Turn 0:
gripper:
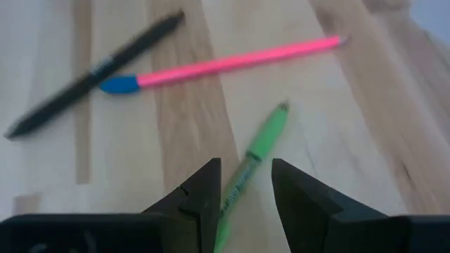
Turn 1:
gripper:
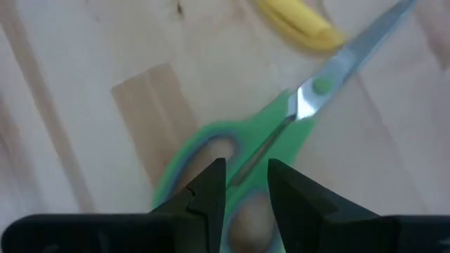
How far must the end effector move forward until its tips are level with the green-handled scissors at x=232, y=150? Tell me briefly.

Around 0.019m forward.

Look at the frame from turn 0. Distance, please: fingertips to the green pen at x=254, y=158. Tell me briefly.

Looks like 0.026m.

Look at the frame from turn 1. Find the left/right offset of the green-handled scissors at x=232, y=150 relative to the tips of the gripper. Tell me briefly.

Should be 0.007m to the left.

